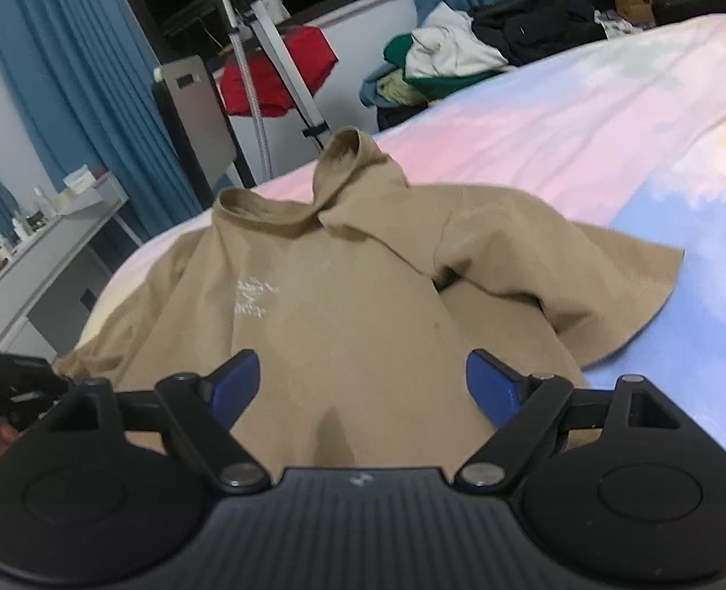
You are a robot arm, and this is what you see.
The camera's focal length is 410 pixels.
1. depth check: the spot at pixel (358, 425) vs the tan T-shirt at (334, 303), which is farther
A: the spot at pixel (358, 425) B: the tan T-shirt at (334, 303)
B
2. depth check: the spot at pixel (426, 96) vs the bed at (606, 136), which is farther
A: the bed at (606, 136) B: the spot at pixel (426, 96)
B
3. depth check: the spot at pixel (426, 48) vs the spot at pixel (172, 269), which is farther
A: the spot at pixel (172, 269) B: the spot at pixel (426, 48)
B
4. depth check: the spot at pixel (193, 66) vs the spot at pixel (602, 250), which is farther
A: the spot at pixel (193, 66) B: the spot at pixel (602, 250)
A
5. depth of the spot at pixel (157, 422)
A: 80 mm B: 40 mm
A
